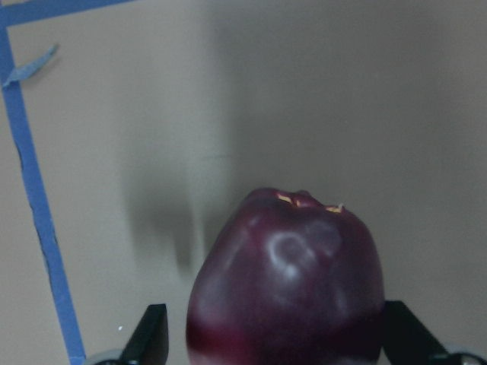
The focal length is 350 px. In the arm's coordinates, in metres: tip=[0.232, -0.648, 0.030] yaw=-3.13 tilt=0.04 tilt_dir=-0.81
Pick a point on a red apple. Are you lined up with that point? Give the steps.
Red apple: at (288, 292)
Where the gripper would land: (272, 310)
Error right in the image ~ 0.005 m
Error up in the image ~ 0.018 m
Image right, in the arm's axes = (cos(yaw), sin(yaw)) = (cos(-3.13), sin(-3.13)) = (-1.000, -0.012)
Image up, in the arm's axes = (-sin(yaw), cos(yaw)) = (0.012, -1.000)
Move = error right * image right + error up * image up = 0.005 * (-1.000, -0.012) + 0.018 * (0.012, -1.000) = (-0.005, -0.018) m
Target = tip + move = (0.232, -0.648) + (-0.005, -0.018) = (0.227, -0.666) m
Length of the move = sqrt((-0.005)**2 + (-0.018)**2) = 0.019 m
Lined up (within 0.02 m)? 0.019 < 0.02, so yes
